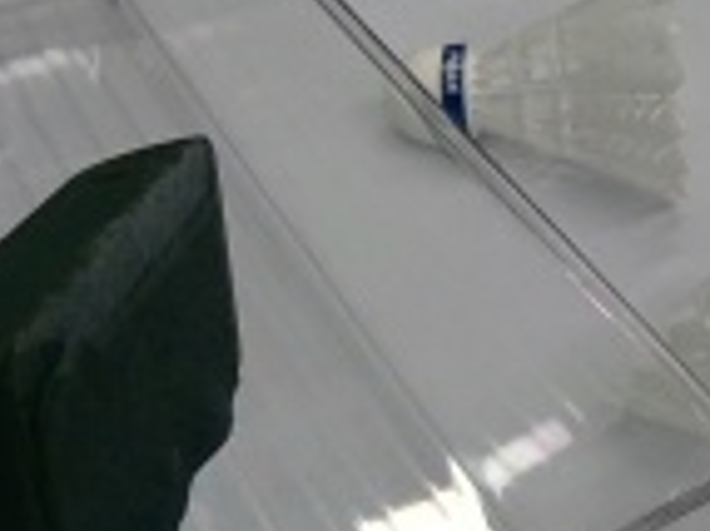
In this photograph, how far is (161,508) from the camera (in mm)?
89

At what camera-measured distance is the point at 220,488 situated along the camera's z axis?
0.221 metres

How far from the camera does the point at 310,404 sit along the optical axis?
0.235 m

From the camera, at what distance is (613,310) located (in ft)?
0.511

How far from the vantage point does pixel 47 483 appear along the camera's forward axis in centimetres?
7.5

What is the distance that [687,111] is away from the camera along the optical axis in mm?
317

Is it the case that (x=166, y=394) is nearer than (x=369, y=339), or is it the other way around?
(x=166, y=394)

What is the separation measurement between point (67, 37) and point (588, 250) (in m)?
0.160

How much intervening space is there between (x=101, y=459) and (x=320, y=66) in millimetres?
153

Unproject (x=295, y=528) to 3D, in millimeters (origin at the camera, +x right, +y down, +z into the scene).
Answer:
(-10, 51, 215)

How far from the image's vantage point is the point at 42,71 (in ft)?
1.015

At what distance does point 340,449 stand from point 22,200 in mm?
103

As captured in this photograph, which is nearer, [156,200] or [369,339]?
[156,200]

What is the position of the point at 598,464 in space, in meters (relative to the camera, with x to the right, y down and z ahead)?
(0.049, 0.040, 0.214)

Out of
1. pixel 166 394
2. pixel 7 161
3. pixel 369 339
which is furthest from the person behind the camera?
pixel 7 161

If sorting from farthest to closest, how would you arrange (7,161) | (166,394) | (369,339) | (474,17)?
(474,17)
(7,161)
(369,339)
(166,394)

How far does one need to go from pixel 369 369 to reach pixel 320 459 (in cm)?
2.5

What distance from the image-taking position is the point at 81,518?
0.255 ft

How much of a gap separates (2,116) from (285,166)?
0.263 feet

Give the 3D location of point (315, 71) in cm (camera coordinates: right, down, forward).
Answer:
(-0.7, -4.0, 22.6)

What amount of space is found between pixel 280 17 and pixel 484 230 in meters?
0.071

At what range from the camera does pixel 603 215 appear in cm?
28.2
